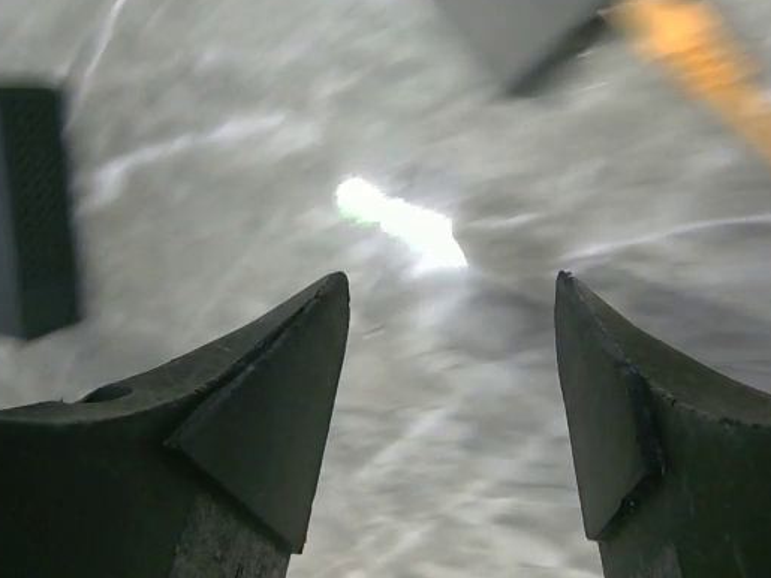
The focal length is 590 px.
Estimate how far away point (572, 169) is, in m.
0.174
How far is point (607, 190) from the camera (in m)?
0.173
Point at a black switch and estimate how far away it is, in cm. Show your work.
Position in the image: (27, 246)
Endpoints: (29, 84), (29, 339)
Span in the image = 339 − 84 = 255 px
Physical span ≈ 9.6 cm
Distance = focal length × physical span / span in the image = 590 × 9.6 / 255 = 22.2 cm
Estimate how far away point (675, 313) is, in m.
0.173
